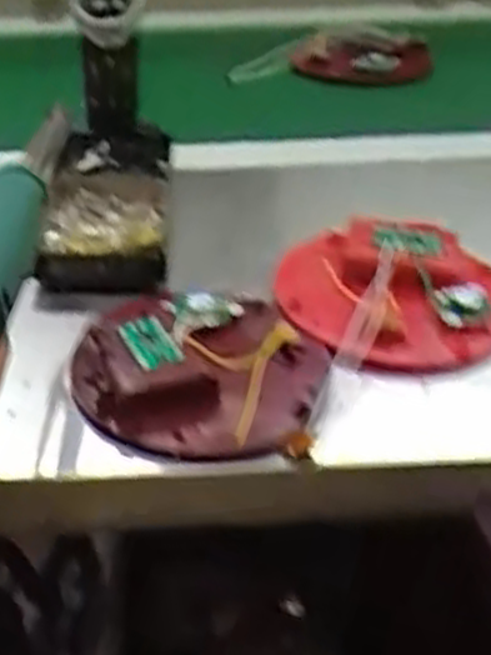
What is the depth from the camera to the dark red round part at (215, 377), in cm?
45.9
